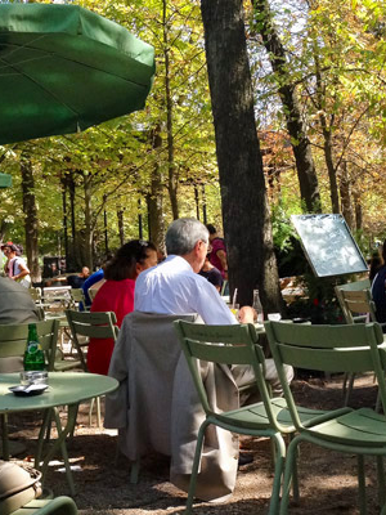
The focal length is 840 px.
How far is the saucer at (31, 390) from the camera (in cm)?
363.3
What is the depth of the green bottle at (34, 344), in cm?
461.7
